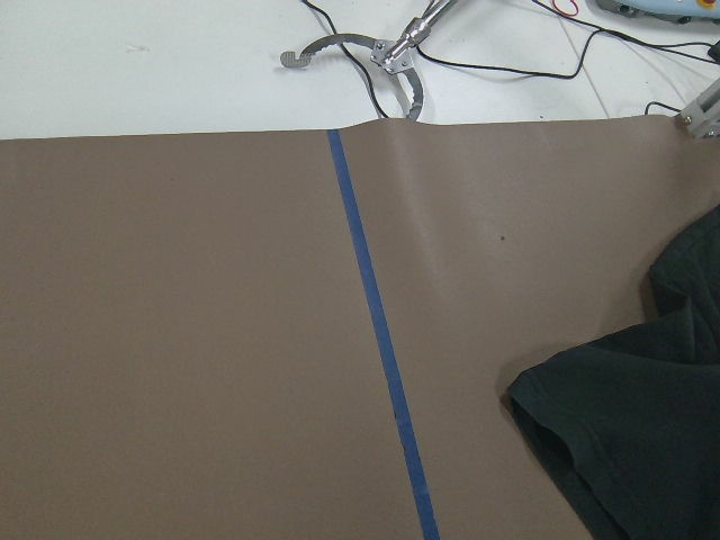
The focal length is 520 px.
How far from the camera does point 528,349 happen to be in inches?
15.44

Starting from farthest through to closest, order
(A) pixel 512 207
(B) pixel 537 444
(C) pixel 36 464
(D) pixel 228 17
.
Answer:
(D) pixel 228 17, (A) pixel 512 207, (B) pixel 537 444, (C) pixel 36 464

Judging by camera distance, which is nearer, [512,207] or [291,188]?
[291,188]

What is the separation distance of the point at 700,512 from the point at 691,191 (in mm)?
289

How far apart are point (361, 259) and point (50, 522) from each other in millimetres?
248

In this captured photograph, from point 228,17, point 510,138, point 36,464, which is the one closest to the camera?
point 36,464

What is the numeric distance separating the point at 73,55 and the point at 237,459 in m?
0.456

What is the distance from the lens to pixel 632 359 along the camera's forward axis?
388 millimetres

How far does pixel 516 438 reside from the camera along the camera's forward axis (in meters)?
0.362

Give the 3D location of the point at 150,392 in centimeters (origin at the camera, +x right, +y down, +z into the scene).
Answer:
(-12.9, 7.3, 32.0)

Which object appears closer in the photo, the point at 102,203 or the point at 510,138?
the point at 102,203

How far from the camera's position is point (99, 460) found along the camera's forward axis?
29.9 centimetres

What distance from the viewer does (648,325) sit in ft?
1.336

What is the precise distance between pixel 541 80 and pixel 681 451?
0.485 m

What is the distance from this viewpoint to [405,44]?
607mm

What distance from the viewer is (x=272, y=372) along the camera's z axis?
341 millimetres

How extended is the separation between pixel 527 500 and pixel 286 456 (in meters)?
0.162

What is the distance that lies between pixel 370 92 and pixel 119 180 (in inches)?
12.73

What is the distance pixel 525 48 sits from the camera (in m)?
0.697

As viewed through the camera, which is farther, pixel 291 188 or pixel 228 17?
pixel 228 17

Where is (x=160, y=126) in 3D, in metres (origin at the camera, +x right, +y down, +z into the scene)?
(-0.199, -0.146, 0.521)

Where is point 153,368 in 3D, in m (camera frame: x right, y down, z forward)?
(-0.129, 0.060, 0.327)

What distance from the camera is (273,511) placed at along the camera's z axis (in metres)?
0.308
